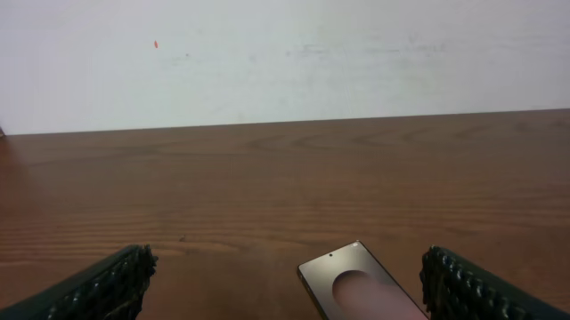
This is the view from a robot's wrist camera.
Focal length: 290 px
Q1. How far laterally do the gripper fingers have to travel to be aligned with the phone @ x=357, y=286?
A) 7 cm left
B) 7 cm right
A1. B

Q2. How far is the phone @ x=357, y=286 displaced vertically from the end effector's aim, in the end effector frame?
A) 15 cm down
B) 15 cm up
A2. A

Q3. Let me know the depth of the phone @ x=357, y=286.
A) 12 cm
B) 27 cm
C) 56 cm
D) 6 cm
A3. B

